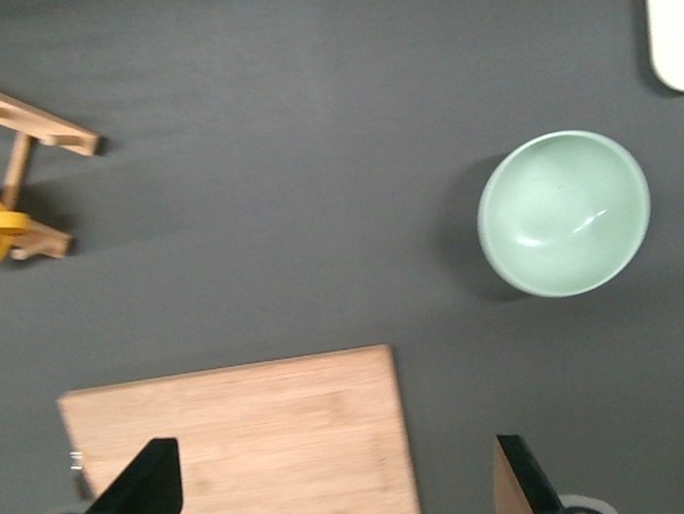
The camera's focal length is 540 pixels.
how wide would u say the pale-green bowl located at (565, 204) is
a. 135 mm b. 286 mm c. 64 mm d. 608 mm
a
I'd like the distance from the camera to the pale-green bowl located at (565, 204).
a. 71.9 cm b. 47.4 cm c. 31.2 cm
b
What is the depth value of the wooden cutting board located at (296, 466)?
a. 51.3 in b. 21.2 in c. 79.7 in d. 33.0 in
b
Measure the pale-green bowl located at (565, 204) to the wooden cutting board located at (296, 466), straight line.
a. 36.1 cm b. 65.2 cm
a
